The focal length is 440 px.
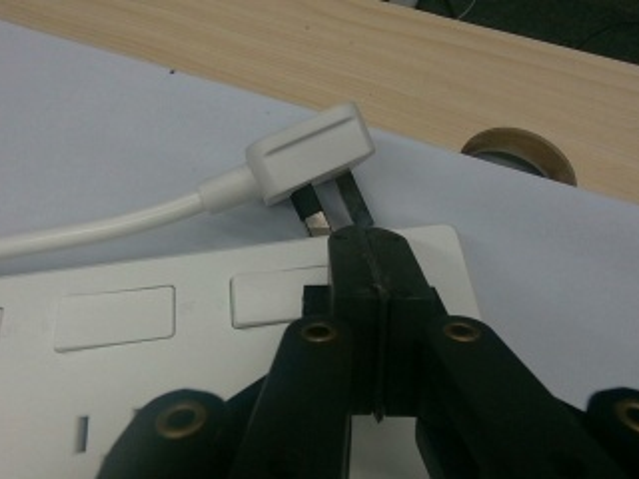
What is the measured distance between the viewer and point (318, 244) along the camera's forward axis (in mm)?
120

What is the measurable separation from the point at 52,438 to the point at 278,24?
20.4 cm

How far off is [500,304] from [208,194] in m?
0.10

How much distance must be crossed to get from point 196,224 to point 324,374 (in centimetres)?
10.1

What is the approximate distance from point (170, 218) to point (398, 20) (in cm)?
16.7

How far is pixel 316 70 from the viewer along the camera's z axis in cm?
21.1

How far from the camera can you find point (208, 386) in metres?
0.10

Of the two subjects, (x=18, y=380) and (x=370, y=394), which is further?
(x=18, y=380)

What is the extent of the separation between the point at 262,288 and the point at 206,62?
0.15 meters

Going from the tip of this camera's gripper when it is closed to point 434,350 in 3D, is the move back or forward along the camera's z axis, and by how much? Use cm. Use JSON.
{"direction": "back", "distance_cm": 4.6}

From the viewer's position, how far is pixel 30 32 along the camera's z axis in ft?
0.63

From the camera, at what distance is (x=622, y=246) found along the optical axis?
0.470ft

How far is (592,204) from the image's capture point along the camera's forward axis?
150mm

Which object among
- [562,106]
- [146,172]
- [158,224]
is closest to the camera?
[158,224]

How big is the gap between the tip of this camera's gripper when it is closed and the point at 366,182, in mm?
51

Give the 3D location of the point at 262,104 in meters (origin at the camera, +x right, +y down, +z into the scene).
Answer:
(-0.023, -0.054, 0.173)

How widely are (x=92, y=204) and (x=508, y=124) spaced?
17.6 centimetres

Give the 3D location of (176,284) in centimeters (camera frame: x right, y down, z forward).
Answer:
(-3.8, 1.2, 11.5)

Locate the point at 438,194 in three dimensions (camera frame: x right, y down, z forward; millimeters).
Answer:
(42, -16, 153)

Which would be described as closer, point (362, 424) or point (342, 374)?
point (342, 374)

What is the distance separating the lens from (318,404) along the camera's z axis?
0.187 ft

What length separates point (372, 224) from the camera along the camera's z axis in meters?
0.14

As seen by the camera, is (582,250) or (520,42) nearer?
(582,250)

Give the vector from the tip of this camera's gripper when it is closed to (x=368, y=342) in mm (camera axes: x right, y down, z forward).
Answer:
(-1, 12, -35)

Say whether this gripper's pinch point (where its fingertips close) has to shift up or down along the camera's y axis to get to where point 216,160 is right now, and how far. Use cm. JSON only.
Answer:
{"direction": "up", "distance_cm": 3.6}

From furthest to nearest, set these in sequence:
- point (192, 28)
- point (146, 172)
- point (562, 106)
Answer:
point (192, 28) → point (562, 106) → point (146, 172)

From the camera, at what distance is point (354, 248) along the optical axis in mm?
92
